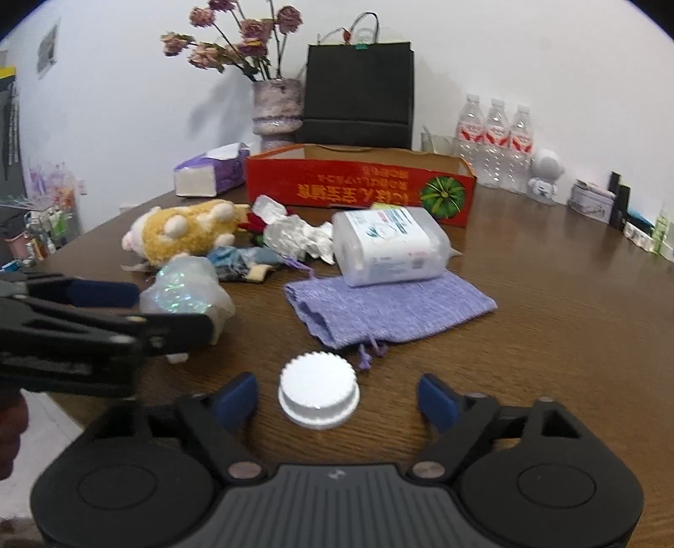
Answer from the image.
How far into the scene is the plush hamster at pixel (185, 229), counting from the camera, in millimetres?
254
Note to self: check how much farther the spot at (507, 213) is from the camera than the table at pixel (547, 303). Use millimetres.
233
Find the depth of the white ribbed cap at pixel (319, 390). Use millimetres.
147
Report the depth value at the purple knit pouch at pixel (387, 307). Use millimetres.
223
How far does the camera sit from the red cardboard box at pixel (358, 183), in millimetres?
384
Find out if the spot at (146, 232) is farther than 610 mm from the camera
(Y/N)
N.
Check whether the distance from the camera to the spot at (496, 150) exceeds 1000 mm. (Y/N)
N.
